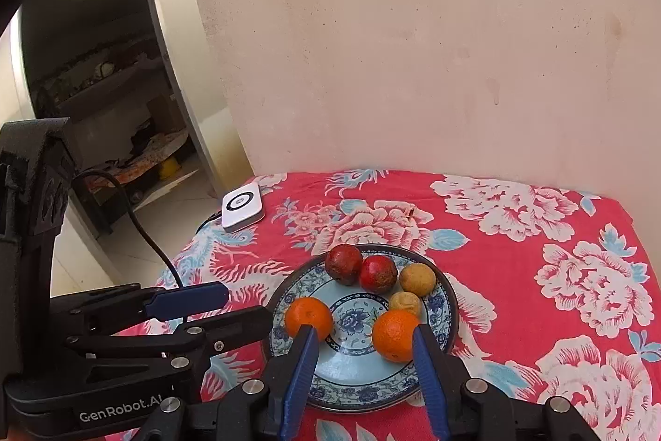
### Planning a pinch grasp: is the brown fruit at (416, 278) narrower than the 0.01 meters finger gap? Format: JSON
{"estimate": false}

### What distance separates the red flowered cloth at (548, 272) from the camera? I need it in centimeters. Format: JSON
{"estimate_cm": 21.7}

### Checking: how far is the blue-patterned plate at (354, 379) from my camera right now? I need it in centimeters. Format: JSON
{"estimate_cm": 18.0}

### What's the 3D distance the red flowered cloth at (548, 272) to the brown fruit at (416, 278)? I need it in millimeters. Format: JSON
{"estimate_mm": 124}

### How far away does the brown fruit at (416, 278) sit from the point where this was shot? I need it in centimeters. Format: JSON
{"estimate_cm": 20.6}

